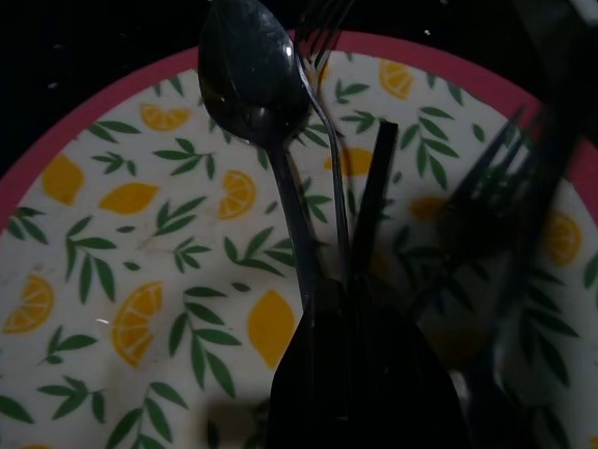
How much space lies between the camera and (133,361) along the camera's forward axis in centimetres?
12.2

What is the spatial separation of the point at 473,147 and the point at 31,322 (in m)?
0.15

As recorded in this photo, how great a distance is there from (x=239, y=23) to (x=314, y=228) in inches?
2.92

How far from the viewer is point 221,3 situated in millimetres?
147

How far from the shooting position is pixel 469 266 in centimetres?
12.6

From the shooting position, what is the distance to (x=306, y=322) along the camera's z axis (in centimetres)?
9.1

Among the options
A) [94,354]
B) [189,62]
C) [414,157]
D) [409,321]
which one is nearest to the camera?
[409,321]

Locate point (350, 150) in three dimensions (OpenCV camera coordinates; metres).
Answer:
(0.019, -0.027, 0.152)

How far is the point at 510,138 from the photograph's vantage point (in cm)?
14.2

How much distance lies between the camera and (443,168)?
144 millimetres

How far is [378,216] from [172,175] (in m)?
0.07

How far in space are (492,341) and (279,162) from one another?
88 millimetres

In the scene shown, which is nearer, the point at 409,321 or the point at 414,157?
the point at 409,321

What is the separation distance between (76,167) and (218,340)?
85 mm

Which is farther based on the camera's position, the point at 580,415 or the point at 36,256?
the point at 36,256

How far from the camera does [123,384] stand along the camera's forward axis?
0.394ft

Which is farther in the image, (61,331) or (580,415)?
(61,331)

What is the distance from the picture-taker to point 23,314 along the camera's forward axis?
129 millimetres

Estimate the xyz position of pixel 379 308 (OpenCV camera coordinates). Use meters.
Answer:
(0.016, 0.017, 0.085)

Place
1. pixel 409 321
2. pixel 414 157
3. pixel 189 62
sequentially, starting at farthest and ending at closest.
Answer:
1. pixel 189 62
2. pixel 414 157
3. pixel 409 321

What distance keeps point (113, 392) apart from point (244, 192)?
7.3cm

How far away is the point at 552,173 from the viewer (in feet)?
0.44

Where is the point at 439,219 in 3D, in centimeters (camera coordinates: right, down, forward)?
(4.6, -0.1, 13.5)
